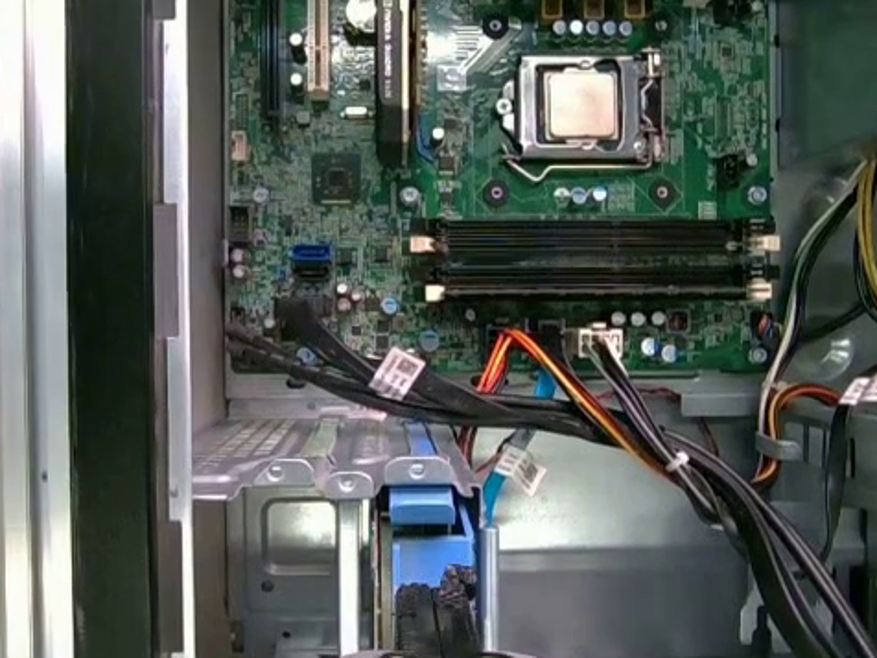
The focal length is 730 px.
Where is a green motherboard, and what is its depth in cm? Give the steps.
Pixel: (502, 80)
Opposite edges: (229, 125), (769, 125)
Apparent size = 769 - 229 = 540 px
Actual size: about 24.2 cm
Distance = focal length * actual size / apparent size = 730 * 24.2 / 540 = 32.7 cm
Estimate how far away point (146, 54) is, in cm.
17.0
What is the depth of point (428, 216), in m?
0.324
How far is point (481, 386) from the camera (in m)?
0.284
